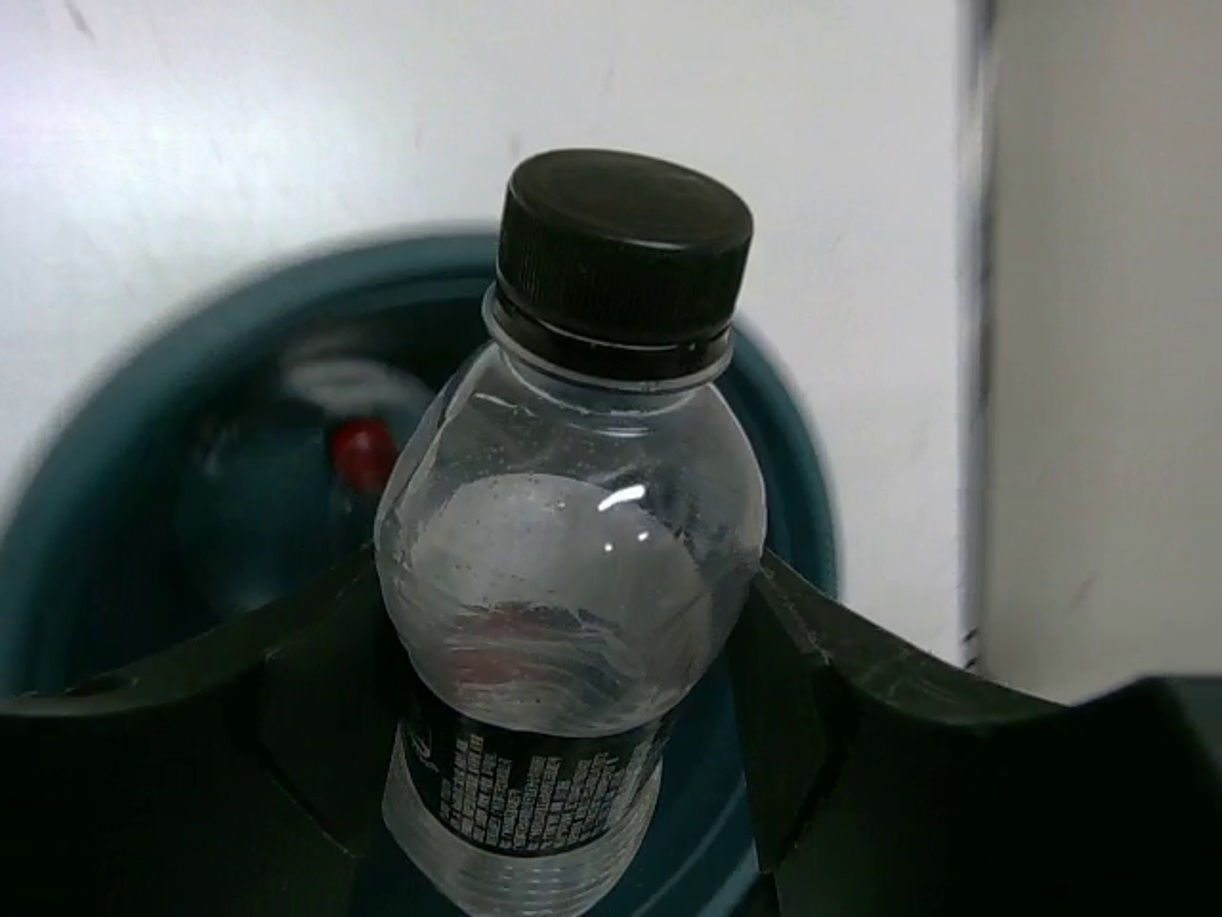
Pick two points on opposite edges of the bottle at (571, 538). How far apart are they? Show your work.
Physical size ≈ 5.7 cm
Opposite edges: (396, 468), (740, 607)
Size in pixels = sqrt((740 - 396)^2 + (607 - 468)^2) = 371 px
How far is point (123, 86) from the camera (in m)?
0.329
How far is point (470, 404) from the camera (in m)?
0.108
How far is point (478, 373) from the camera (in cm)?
10.9
